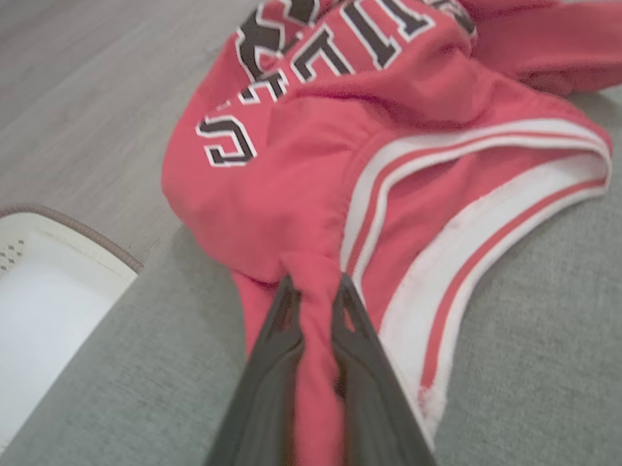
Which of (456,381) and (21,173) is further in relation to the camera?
(21,173)

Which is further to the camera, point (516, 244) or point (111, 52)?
point (111, 52)

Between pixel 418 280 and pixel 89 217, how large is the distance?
65.2 cm

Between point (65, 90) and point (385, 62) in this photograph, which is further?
point (65, 90)

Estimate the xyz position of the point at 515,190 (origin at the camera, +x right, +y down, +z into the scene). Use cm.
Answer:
(8.7, -1.8, 16.1)

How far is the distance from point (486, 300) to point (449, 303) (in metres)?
0.02

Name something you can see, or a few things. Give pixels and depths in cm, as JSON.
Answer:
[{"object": "garment", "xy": [363, 135], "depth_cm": 14.8}]

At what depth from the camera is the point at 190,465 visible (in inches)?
4.91

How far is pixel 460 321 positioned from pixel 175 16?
1104 mm

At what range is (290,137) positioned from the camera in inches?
5.59

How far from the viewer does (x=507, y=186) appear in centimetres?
16.2

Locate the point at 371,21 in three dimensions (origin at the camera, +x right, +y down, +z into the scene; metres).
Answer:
(0.027, -0.093, 0.170)

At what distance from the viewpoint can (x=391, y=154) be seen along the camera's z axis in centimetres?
14.9

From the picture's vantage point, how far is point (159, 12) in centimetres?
99.8

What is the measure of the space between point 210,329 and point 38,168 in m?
0.75

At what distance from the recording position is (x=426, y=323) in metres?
0.13

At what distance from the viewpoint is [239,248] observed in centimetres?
13.7

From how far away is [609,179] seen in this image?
0.18m
